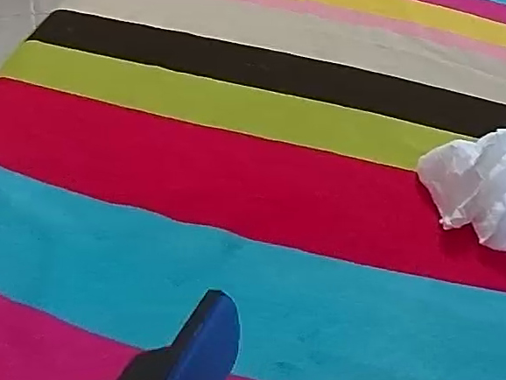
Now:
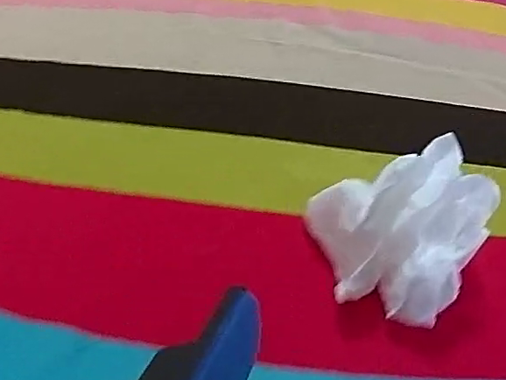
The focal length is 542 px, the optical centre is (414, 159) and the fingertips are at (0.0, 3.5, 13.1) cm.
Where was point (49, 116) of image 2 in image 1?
[190, 75]
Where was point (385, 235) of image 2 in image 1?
[485, 179]
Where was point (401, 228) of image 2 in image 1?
[495, 177]
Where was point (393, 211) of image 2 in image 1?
[490, 164]
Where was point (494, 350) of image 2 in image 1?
out of view
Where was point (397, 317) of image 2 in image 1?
[487, 242]
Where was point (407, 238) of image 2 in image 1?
[499, 185]
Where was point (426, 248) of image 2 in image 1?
out of view
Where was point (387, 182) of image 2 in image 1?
[489, 141]
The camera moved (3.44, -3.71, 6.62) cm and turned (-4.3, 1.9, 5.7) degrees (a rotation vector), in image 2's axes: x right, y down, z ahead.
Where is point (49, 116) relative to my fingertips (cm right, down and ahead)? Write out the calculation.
Same point in image 1: (190, 75)
Lens distortion: too large to triangulate
Depth ≈ 22.7 cm
Right of the camera ≈ -18.4 cm
Down from the camera ≈ -2.2 cm
From the fingertips = (right, down, depth) - fingertips = (-18.4, -2.2, 22.7) - (0.0, 3.5, 13.1) = (-18.4, -5.7, 9.6) cm
If I closed now, would that point be between the fingertips? no
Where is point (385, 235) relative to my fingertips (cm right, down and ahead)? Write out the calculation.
Same point in image 1: (485, 179)
Lens distortion: small
Corrected for the turn = (485, 179) rotated by (4.3, -1.9, -5.7) degrees = (466, 132)
Disparity in y = 132 - 235 = -103 px
Pixels from centre = 132 - 159 = -27 px
Depth = (focal length * move down - pixels from centre * move ahead) / disparity = (542 * (-3.71) - (-27) * 6.62) / (-103) = (-2010.82 - (-178.74)) / (-103) = -1832.08 / (-103) = 17.8 cm
Right of the camera = (x - centre x) * depth / focal length = (385 - 414) * 17.8 / 542 = -1.0 cm
Down from the camera = (y - centre y) * depth / focal length = (235 - 159) * 17.8 / 542 = 2.5 cm
From the fingertips = (right, down, depth) - fingertips = (-1.0, 2.5, 17.8) - (0.0, 3.5, 13.1) = (-1.0, -1.0, 4.7) cm
If I closed now, would that point be between the fingertips? no
